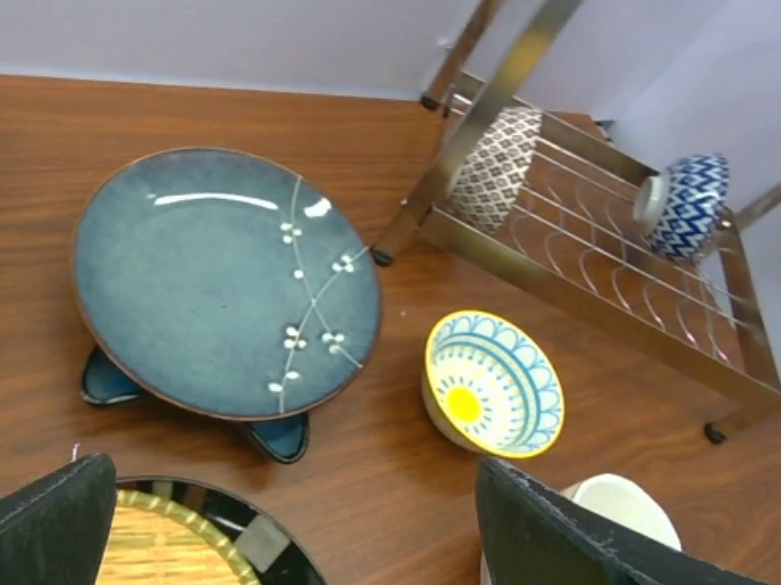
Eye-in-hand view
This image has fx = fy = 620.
The small yellow-rimmed bowl at pixel 489,391 is the destination. Which way should the grey-blue plate at pixel 228,285 be pushed: left or right?

Right.

Would the fingertips undershoot the level of the small yellow-rimmed bowl at pixel 489,391 were the gripper moved 300 millimeters forward along its axis? (yes/no)

No.

Would the fingertips overshoot the level of the grey-blue plate at pixel 228,285 were the gripper moved 100 millimeters forward along its axis? (yes/no)

No.

To be placed on the small yellow-rimmed bowl at pixel 489,391, does the grey-blue plate at pixel 228,285 have to go down or up in the frame?

Down.

